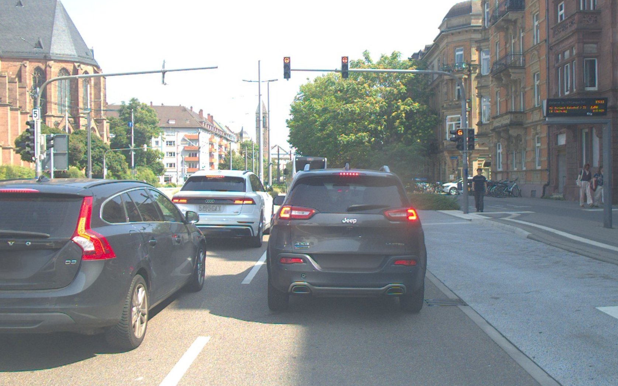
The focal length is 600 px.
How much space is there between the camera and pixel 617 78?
87.1 feet

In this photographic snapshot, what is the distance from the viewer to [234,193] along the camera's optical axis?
12.7m

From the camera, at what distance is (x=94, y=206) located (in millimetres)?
5114

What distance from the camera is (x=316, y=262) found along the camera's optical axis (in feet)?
20.8

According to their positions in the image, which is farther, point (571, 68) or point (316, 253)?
point (571, 68)

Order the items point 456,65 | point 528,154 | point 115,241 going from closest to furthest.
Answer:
1. point 115,241
2. point 528,154
3. point 456,65

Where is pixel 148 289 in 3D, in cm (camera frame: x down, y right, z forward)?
(74, -130, 490)

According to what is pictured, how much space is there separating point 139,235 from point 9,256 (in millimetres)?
1014

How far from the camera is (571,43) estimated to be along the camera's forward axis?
2828 centimetres

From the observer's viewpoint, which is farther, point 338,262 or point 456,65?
point 456,65

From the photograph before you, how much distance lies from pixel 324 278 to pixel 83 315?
249 centimetres

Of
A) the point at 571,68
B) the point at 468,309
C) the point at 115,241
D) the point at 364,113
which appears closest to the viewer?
the point at 115,241

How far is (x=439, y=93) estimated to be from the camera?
67996 mm

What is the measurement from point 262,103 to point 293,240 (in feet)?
129

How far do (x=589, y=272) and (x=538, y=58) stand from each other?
97.8 feet

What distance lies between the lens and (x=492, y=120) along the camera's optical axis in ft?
150

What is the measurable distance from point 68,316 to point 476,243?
10376 mm

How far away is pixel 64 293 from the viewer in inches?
185

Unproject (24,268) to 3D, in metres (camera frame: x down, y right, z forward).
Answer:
(0.56, -2.23, 4.78)

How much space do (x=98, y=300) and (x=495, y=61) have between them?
40511 mm

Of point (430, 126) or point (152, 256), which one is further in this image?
point (430, 126)

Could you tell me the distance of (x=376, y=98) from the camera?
211 feet

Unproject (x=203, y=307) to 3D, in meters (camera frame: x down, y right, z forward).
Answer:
(1.30, -1.26, 7.21)
